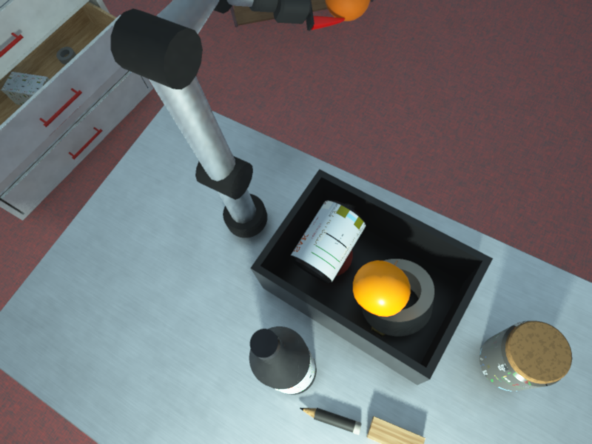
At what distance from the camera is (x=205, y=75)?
1849 mm

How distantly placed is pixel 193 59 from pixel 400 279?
0.397 metres

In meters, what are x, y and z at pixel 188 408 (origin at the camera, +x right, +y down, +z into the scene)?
(-0.175, 0.303, 0.749)

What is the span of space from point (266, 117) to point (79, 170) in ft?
2.391

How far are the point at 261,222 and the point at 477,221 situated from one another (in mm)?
934

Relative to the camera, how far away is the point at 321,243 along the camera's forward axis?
67.4 centimetres

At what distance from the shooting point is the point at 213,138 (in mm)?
588

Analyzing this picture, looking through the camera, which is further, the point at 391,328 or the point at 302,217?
the point at 302,217

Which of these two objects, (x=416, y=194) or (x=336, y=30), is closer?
(x=416, y=194)

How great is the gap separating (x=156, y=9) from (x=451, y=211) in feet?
5.010

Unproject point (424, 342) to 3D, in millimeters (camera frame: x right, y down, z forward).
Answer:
(209, 196, 750)

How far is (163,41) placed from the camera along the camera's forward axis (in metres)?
0.425

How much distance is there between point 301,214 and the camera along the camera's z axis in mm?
760

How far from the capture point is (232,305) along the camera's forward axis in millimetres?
808

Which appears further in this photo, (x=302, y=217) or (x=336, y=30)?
(x=336, y=30)

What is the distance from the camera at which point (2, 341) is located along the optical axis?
0.824 metres

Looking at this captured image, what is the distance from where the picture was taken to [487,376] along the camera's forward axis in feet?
2.331
